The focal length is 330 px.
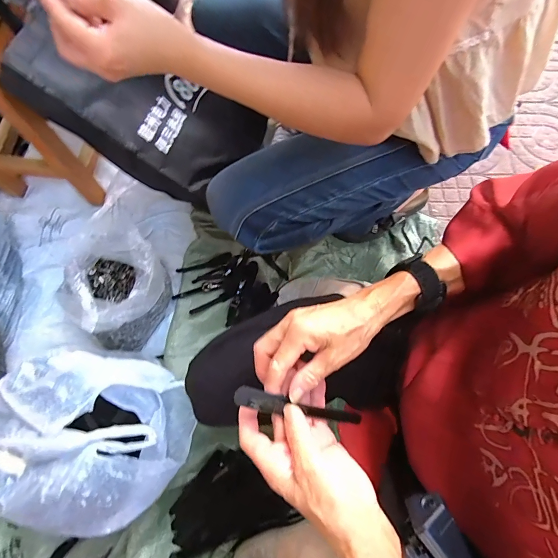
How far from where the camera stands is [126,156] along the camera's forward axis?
57.8 cm

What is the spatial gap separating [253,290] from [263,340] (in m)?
0.430

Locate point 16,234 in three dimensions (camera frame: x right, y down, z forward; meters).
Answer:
(-0.582, -0.099, 0.736)

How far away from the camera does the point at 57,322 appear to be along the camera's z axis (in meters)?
0.678

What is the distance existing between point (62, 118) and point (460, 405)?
664 millimetres

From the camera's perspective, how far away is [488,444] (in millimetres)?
276

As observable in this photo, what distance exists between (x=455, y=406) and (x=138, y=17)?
1.480 ft

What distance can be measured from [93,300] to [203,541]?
449mm

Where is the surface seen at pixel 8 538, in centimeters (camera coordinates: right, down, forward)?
(-48.3, 46.4, 59.3)

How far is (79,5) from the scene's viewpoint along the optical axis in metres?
0.301

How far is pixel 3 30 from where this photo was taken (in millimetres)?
474

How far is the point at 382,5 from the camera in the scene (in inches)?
12.14

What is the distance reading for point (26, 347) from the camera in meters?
0.682

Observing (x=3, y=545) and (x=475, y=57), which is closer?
(x=475, y=57)

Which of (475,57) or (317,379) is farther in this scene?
(475,57)

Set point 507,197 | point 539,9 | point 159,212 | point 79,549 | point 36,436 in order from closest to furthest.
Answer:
point 507,197, point 539,9, point 36,436, point 79,549, point 159,212

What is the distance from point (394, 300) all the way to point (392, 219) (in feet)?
1.587

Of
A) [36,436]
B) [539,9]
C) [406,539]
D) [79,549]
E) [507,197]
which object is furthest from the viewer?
[79,549]

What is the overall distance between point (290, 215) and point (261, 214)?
4.5cm

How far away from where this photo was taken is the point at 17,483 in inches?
19.92

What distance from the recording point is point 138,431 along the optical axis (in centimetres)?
51.4

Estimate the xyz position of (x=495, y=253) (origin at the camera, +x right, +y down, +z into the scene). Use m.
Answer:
(0.201, -0.024, 0.309)

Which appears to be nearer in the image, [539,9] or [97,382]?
[539,9]
